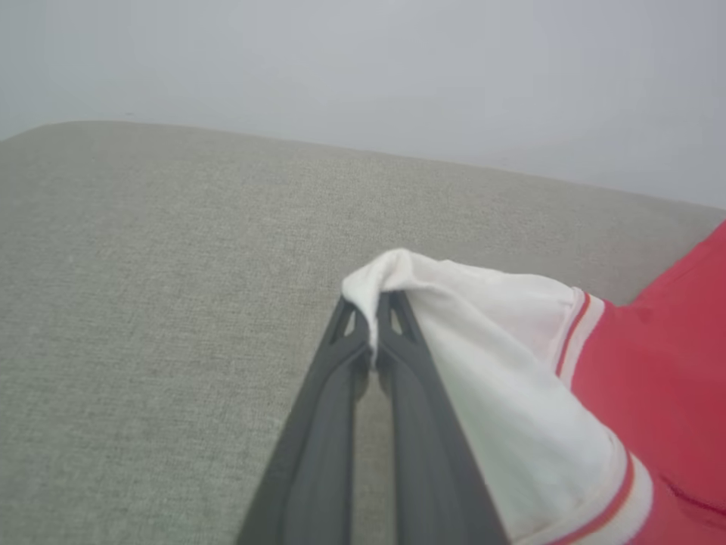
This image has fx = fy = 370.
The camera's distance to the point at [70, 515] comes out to 14.9 cm.
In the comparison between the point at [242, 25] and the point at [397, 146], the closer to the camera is the point at [242, 25].
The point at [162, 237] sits 26.5 cm from the camera.
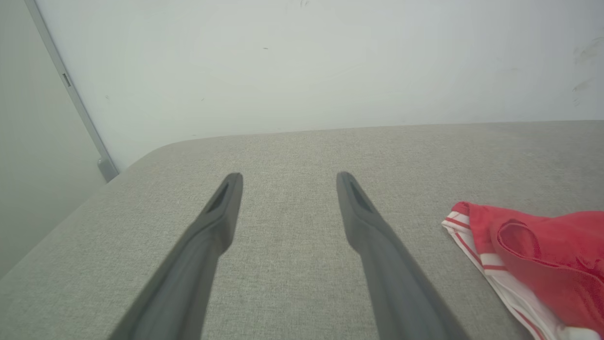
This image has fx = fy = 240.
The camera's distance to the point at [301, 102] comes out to 69.3 cm.
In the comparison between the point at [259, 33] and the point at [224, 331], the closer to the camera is the point at [224, 331].
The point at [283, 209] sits 29.7 cm from the camera.
